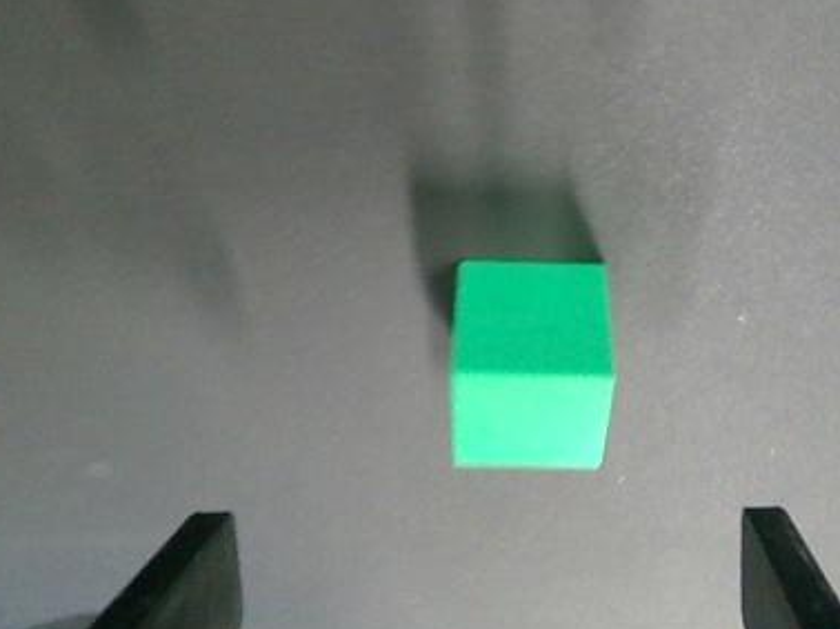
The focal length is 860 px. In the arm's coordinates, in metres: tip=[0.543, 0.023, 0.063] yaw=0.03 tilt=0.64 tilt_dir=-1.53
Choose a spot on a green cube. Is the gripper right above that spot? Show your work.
Green cube: at (534, 363)
Going straight down, the gripper lands at: (496, 419)
Offset right in the picture ≈ 0.009 m
Offset up in the picture ≈ 0.015 m
Picture right, in the arm's axes = (cos(yaw), sin(yaw)) = (cos(0.03), sin(0.03)) = (1.000, 0.030)
Picture up, in the arm's axes = (-sin(yaw), cos(yaw)) = (-0.030, 1.000)
Move = offset right × picture right + offset up × picture up = 0.009 × (1.000, 0.030) + 0.015 × (-0.030, 1.000) = (0.009, 0.015) m
Goal = tip + move = (0.543, 0.023) + (0.009, 0.015) = (0.552, 0.038) m
Distance to move = √(0.009² + 0.015²) = 0.017 m
Lined up (within 0.02 m)? 0.017 < 0.02, so yes
